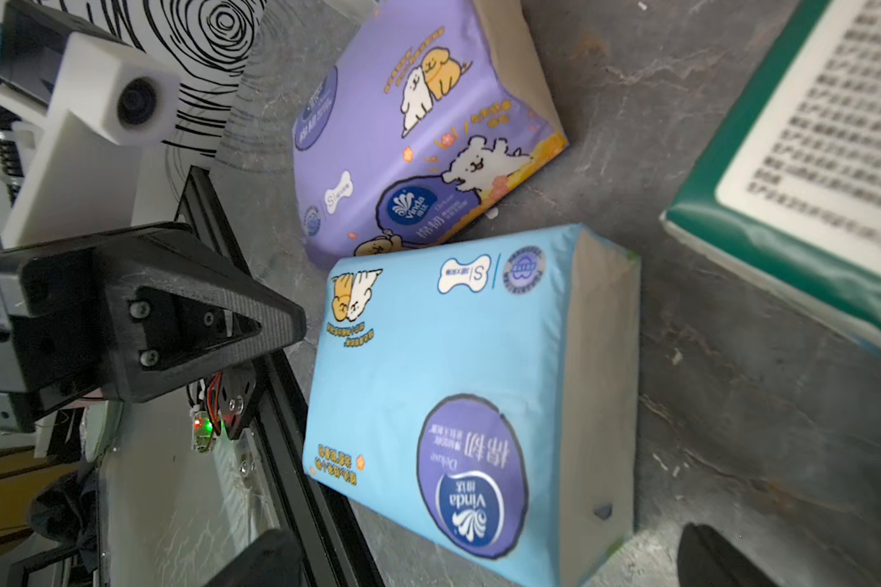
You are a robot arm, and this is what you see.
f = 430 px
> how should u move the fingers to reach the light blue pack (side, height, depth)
left 0.6 cm, up 0.4 cm, forward 4.4 cm
